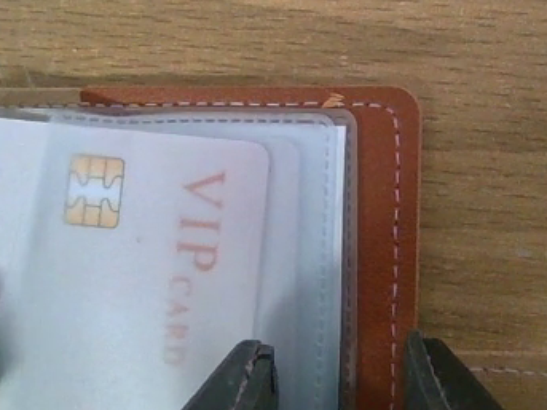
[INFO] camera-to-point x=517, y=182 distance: 9 centimeters
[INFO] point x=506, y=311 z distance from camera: 10 centimeters
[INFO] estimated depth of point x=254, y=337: 10 centimeters
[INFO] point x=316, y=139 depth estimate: 10 centimeters
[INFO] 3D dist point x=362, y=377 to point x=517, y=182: 4 centimeters
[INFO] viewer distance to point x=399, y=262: 10 centimeters
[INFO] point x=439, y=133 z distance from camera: 10 centimeters
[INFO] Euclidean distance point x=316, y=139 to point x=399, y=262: 2 centimeters
